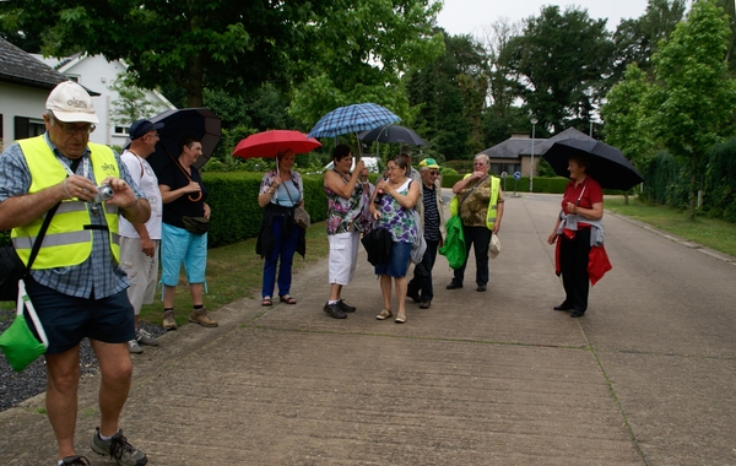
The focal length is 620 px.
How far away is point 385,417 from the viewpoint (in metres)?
4.09

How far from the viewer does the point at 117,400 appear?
325 centimetres

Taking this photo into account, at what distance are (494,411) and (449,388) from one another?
50cm

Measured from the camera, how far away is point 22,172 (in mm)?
2918

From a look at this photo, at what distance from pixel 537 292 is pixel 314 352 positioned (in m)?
4.10

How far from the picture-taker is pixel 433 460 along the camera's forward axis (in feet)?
11.5

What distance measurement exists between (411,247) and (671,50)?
18.6 metres

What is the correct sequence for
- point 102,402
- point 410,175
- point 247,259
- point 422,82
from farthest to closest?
1. point 422,82
2. point 247,259
3. point 410,175
4. point 102,402

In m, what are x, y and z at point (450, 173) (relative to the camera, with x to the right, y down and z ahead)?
(7.17, -5.15, 54.03)

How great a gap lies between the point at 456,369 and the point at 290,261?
2.92m

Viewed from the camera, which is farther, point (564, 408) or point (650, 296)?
point (650, 296)

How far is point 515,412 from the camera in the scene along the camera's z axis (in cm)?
421

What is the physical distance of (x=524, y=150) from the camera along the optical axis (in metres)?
66.4

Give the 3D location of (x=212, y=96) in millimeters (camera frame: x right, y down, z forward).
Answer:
(-11480, -10119, 46156)

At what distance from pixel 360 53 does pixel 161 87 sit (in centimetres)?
1121

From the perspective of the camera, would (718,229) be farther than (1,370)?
Yes

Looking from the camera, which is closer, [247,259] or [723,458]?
[723,458]

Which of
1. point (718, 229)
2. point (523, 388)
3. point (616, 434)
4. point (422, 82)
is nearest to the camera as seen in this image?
point (616, 434)

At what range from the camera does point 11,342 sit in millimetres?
2814

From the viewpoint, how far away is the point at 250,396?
14.5 ft

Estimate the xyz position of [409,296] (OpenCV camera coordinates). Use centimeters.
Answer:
(51, 78, 774)

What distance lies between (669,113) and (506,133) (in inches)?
2195

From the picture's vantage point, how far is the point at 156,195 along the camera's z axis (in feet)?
17.3
